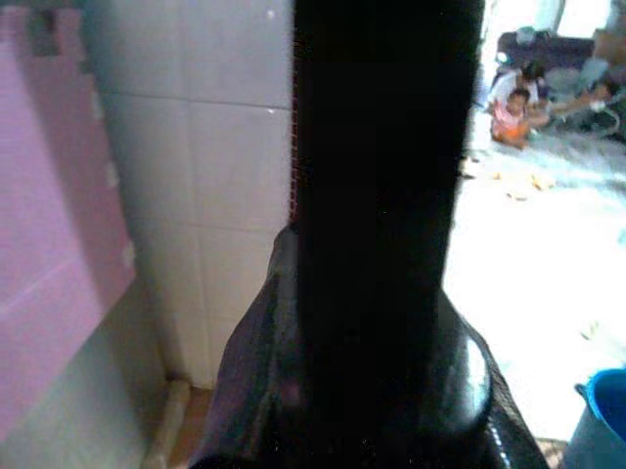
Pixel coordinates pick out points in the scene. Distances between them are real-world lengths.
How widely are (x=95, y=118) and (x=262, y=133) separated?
0.233m

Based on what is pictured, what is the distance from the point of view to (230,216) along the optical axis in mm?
723

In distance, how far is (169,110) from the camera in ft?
2.099

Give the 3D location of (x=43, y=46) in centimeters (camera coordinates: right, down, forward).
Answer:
(-29.3, -20.0, 43.3)

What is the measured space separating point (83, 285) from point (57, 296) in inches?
1.89

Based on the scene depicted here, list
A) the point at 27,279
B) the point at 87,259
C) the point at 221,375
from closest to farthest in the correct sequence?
the point at 221,375, the point at 27,279, the point at 87,259

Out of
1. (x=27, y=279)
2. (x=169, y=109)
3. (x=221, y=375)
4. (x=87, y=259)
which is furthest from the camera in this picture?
(x=169, y=109)

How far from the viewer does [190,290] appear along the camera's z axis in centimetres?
82.4

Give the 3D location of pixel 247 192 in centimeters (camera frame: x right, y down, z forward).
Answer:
(-11.7, -6.8, 69.3)

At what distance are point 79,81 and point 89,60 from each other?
0.043m

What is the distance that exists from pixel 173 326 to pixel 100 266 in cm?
36.5

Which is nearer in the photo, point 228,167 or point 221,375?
point 221,375

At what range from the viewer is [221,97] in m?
0.617

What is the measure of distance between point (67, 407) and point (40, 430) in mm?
52

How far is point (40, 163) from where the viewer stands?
435 mm

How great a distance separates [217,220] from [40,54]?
0.365 m

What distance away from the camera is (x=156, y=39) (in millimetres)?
586

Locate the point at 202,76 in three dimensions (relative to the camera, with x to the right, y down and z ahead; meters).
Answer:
(-0.170, -0.234, 0.605)

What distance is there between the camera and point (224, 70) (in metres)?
0.596

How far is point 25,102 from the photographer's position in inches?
16.17

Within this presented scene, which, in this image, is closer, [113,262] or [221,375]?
[221,375]

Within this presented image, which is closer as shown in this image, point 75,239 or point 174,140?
point 75,239

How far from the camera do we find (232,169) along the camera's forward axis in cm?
67.6
